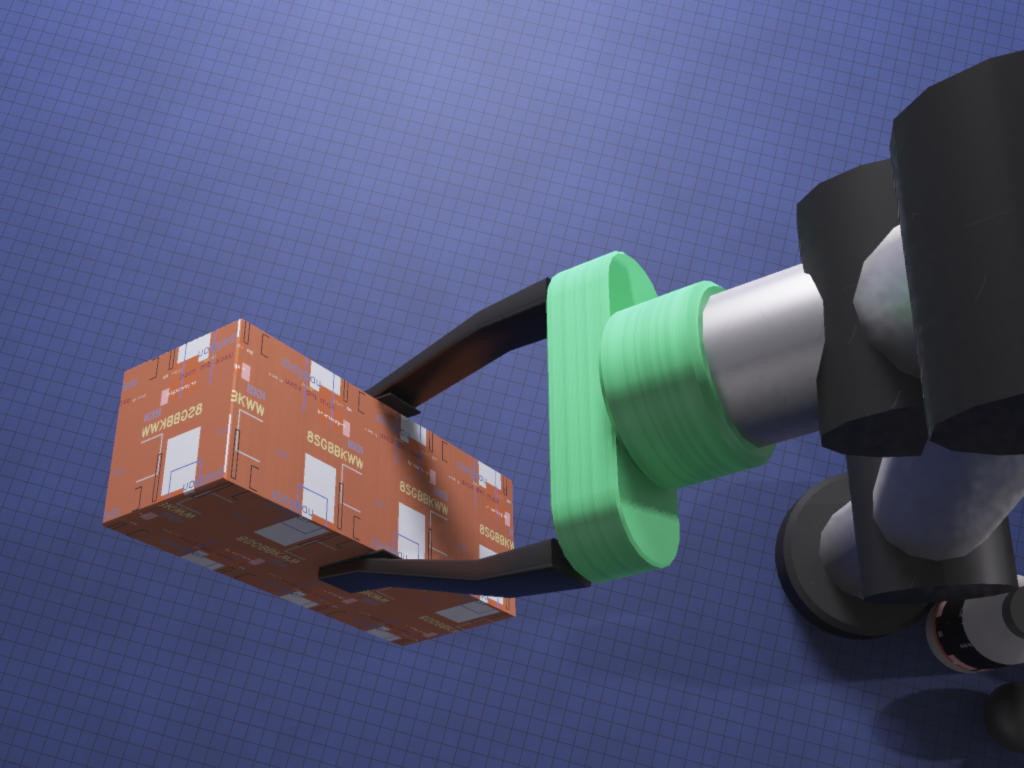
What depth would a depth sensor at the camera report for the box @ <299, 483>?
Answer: 52.9 centimeters
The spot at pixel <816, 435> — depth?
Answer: 87.6 centimeters
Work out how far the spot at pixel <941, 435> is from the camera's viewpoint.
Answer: 34.3 centimeters
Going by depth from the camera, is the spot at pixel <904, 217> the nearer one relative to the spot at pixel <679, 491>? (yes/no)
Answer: Yes
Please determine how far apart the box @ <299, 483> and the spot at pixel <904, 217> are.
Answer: 27.4 centimeters
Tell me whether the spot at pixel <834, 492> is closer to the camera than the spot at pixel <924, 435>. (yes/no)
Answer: No
